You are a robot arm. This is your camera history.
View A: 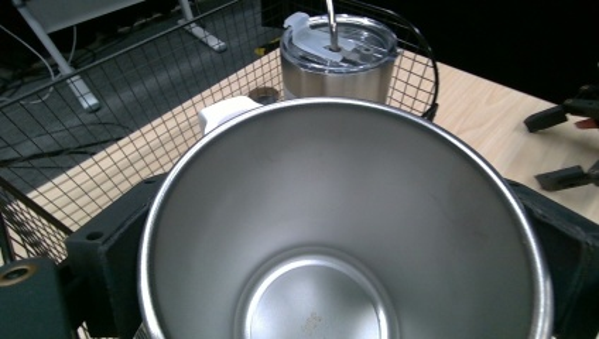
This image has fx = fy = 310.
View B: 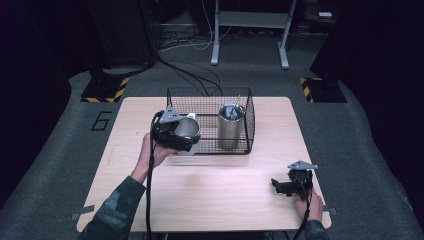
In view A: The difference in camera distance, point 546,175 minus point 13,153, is -92.4 cm.
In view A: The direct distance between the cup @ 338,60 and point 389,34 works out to 4.3 cm.
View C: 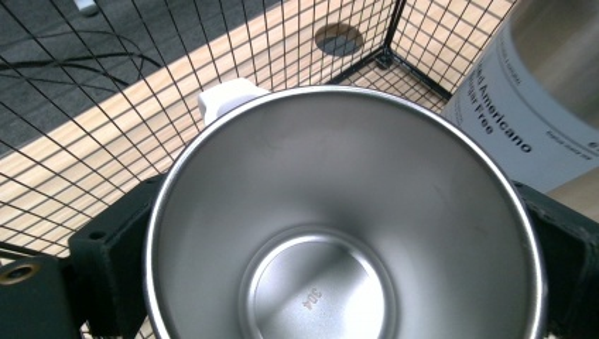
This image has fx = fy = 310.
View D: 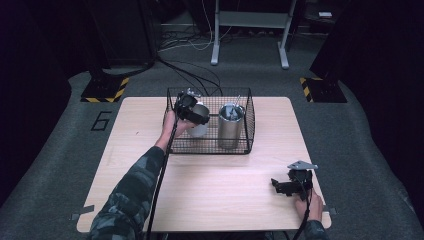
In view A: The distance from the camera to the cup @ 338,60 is 22.1 cm.
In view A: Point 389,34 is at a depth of 22.4 cm.
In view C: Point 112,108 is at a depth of 26.9 cm.
